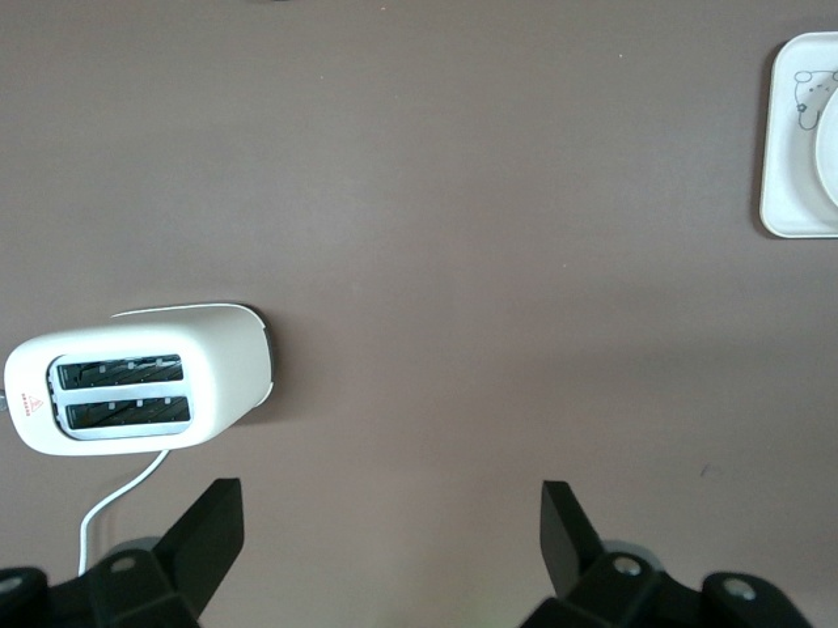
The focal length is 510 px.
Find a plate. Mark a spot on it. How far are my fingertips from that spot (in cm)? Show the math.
Where the fingertips would meet: pixel (391, 511), depth ≈ 16.4 cm
Plate: pixel (799, 208), depth ≈ 58.4 cm
Ahead = object depth − fingertip depth = 58.4 − 16.4 = 42.0 cm
Right of the fingertips ≈ 44.7 cm
Down from the fingertips ≈ -19.1 cm
Total distance = √(ahead² + right² + down²) = √(42.0² + 44.7² + (-19.1)²) = 64.2 cm
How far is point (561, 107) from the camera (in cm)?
58.7
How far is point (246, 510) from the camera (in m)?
0.68
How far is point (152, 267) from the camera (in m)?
0.64
